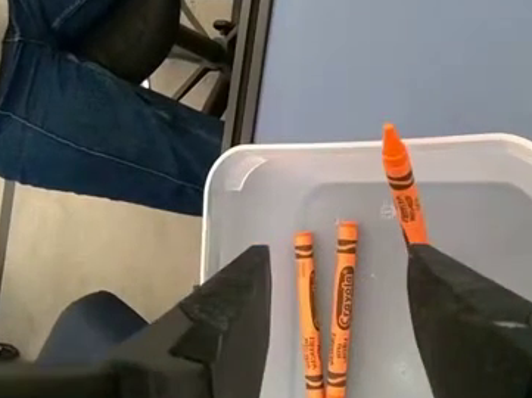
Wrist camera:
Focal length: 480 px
The approach depth from the fingertips to the orange crayon at x=336, y=378 is about 7.5cm.
In the wrist camera image, pointing straight at the orange crayon at x=336, y=378 requires the gripper to move down.
